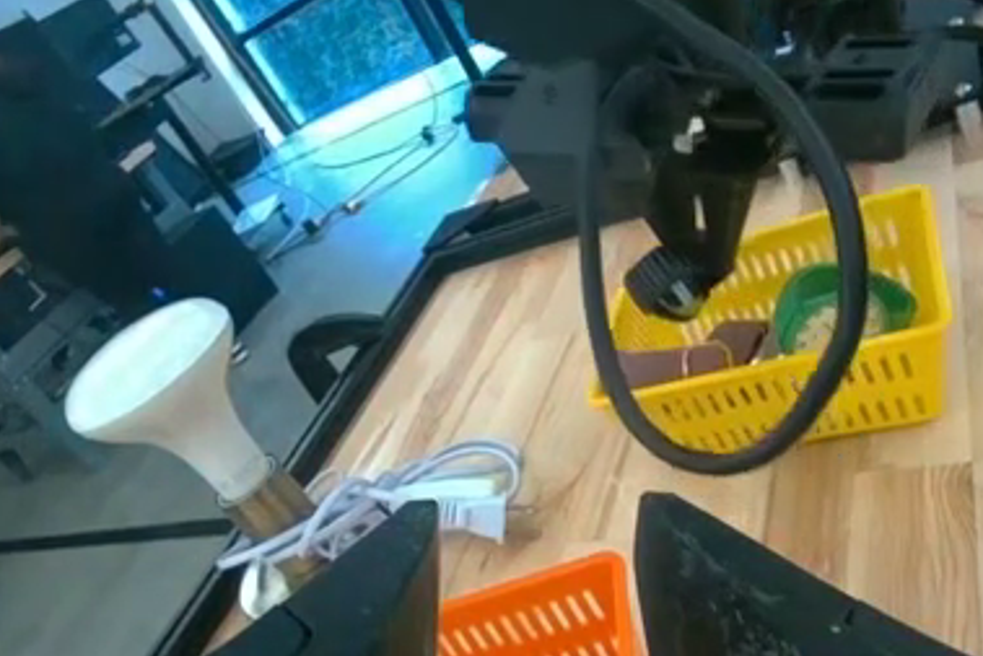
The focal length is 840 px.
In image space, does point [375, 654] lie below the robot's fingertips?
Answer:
yes
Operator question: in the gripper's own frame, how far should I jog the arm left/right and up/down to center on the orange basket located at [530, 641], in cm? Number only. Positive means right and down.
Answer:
1.3, 15.0
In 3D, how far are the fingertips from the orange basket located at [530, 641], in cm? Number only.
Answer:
23.4
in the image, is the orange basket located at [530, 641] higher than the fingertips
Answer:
no
